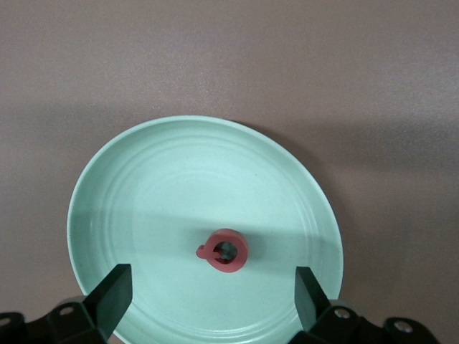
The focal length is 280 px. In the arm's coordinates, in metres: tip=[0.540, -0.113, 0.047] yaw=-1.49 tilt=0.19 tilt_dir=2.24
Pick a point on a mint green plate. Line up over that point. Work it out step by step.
Mint green plate: pixel (176, 179)
Where the gripper would land: (228, 245)
Gap right in the picture: about -0.039 m
Gap up in the picture: about 0.049 m
Picture right, in the arm's axes = (cos(yaw), sin(yaw)) = (cos(-1.49), sin(-1.49)) = (0.081, -0.997)
Picture up, in the arm's axes = (-sin(yaw), cos(yaw)) = (0.997, 0.081)
Move = gap right * picture right + gap up * picture up = -0.039 * (0.081, -0.997) + 0.049 * (0.997, 0.081) = (0.046, 0.043) m
Target = tip + move = (0.540, -0.113) + (0.046, 0.043) = (0.586, -0.070) m
Length of the move = sqrt(0.046^2 + 0.043^2) = 0.063 m
Lined up to begin with (within 0.02 m)? 0.063 >= 0.02, so no
